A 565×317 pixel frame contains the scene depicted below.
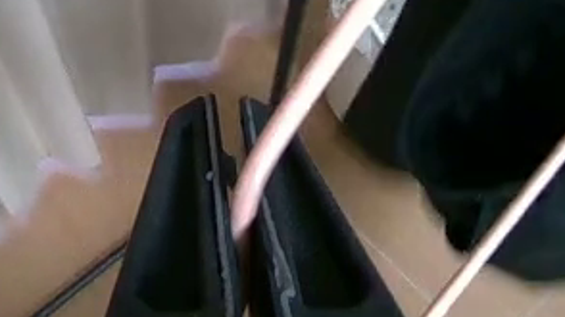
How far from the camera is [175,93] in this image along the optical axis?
1290mm

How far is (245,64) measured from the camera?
1.378m

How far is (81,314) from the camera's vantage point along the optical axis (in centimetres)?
109.9

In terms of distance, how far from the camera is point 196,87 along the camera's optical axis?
1308mm

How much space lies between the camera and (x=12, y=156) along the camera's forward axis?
3.308ft

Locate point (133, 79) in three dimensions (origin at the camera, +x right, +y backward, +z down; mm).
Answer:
(-280, -1146, -148)

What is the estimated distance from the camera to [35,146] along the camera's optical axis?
1.031m

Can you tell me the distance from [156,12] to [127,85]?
0.168 meters

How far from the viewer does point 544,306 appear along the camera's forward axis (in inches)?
48.18

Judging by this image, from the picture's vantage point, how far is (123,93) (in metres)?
1.156

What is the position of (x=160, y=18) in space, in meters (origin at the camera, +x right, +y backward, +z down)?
(-0.215, -1.076, -0.246)

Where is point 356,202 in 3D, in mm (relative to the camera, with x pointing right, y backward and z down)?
(141, -1307, 88)

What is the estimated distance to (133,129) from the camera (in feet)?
4.282
